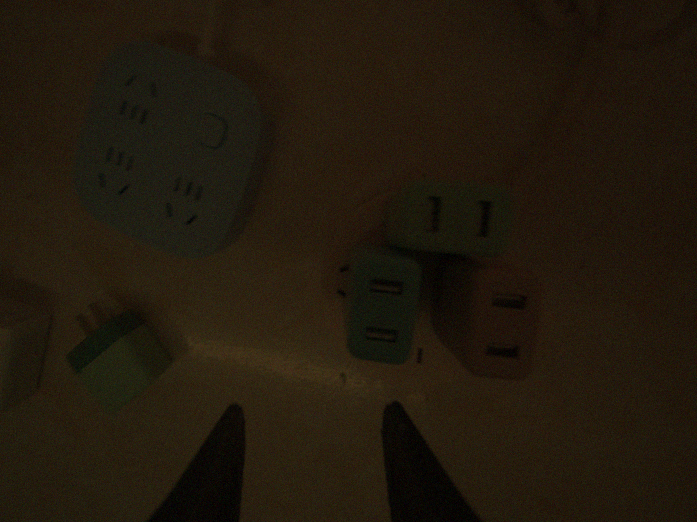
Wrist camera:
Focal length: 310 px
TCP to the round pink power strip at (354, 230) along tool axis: 3 inches
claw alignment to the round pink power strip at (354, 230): 1 inch right; 1 inch up
